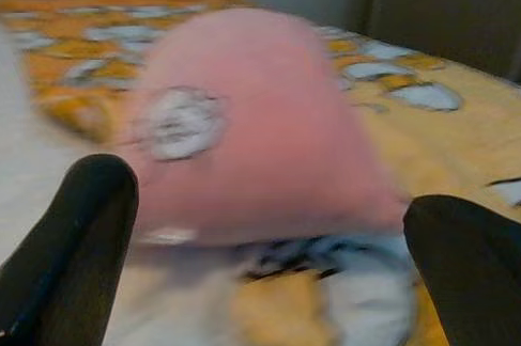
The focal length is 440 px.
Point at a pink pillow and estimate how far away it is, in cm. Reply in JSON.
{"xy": [243, 142], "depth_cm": 34.1}
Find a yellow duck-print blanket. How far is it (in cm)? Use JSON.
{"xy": [464, 134], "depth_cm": 62.6}
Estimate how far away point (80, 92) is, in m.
0.659
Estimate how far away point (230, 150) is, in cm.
33.8
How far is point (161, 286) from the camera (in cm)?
35.7
